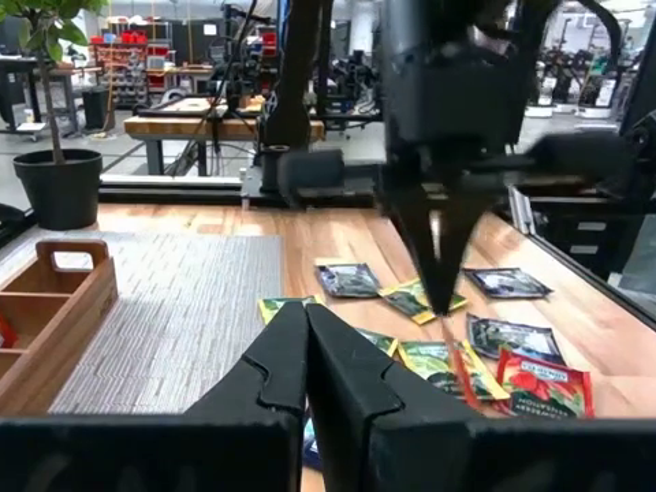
Q1. Suppose you trimmed away the left half of the picture. Would most of the red packet near (548, 388) remain?
A1. yes

Q2. Is the horizontal gap from the red packet near (548, 388) to the right edge bigger than half the image width?
A2. no

